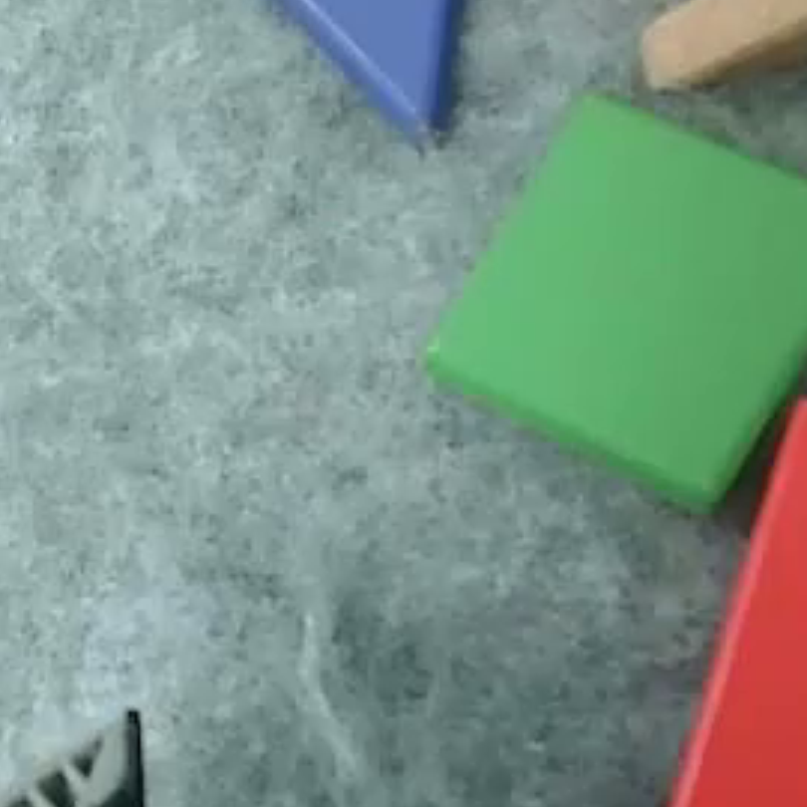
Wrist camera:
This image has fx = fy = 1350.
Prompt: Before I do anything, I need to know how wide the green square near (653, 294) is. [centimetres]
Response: 3.4cm

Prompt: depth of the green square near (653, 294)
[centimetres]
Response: 14.1cm

